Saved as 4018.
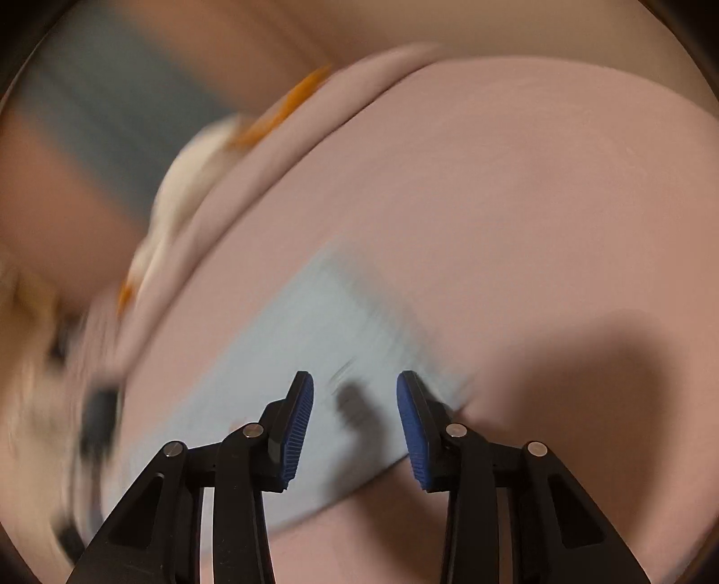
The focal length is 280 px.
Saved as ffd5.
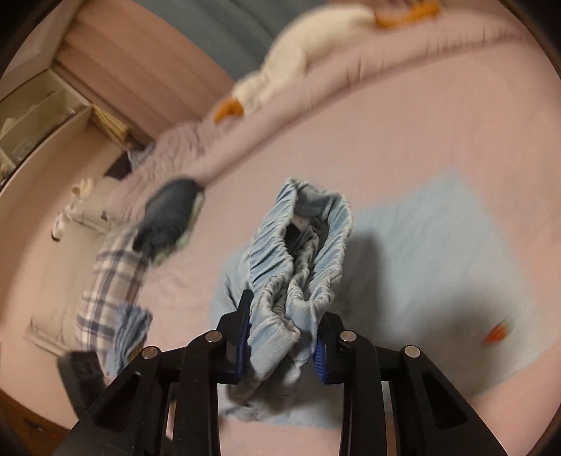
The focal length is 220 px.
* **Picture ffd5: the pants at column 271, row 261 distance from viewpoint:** 0.103 meters
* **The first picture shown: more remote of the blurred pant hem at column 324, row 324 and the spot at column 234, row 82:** the spot at column 234, row 82
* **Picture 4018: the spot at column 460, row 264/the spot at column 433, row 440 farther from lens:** the spot at column 460, row 264
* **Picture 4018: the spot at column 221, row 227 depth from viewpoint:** 0.471 meters
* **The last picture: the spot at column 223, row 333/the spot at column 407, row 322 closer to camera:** the spot at column 223, row 333
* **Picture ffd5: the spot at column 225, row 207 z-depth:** 0.451 meters
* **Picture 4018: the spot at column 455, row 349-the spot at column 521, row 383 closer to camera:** the spot at column 521, row 383
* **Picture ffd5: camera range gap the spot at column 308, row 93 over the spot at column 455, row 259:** 0.343 meters
